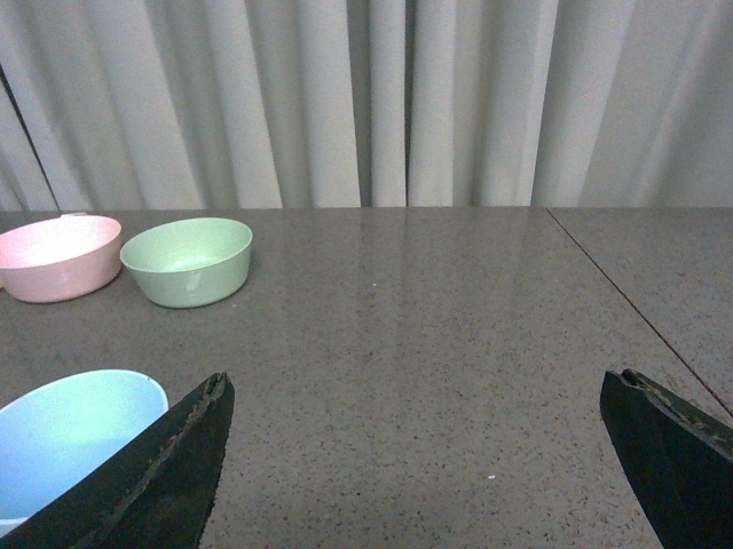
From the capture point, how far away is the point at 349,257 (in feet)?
1.63

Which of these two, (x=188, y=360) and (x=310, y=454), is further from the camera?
(x=188, y=360)

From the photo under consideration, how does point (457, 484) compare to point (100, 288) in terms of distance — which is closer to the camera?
point (457, 484)

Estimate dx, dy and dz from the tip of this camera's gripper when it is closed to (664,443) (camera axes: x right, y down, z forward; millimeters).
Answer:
(45, 7, -20)

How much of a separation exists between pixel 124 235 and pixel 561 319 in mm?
508

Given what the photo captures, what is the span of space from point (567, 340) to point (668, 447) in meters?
0.31

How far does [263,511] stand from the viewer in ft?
0.79

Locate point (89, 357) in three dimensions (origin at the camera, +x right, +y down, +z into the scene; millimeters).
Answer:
(-217, 61, 354)

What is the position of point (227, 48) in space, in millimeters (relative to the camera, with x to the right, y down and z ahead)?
(-163, -270, 528)

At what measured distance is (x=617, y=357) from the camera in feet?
1.14

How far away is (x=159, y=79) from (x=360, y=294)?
0.38m

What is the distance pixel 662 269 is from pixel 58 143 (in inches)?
29.02

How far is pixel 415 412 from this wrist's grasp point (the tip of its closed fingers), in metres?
0.21

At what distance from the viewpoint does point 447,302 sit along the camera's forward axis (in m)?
0.42

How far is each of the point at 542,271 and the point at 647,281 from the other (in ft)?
0.33

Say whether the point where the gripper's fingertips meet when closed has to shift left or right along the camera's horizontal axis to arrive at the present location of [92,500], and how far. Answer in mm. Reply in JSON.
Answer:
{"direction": "left", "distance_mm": 46}

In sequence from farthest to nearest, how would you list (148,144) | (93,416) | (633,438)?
(148,144) > (93,416) > (633,438)

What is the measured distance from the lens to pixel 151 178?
24.21 inches

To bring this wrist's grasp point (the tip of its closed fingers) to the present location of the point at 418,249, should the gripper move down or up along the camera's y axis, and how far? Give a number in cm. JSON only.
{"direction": "up", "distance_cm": 5.6}

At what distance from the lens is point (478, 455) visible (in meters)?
0.27

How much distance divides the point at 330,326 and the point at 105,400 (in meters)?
0.19

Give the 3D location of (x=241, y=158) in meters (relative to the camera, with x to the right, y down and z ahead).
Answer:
(-0.167, -0.161, 0.602)

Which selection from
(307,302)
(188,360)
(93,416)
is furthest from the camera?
(307,302)

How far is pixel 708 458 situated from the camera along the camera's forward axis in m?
0.07

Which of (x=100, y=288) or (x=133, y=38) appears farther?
(x=133, y=38)

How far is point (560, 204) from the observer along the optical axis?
0.64 m

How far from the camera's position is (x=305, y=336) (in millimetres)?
373
